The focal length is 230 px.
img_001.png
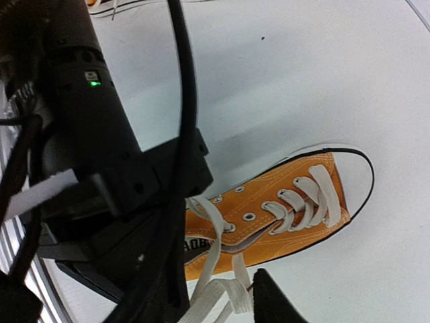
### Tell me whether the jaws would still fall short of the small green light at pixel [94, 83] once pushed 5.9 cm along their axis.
Nope.

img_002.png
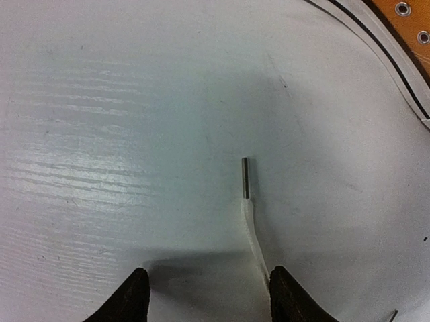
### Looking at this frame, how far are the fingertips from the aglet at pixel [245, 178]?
4.6 cm.

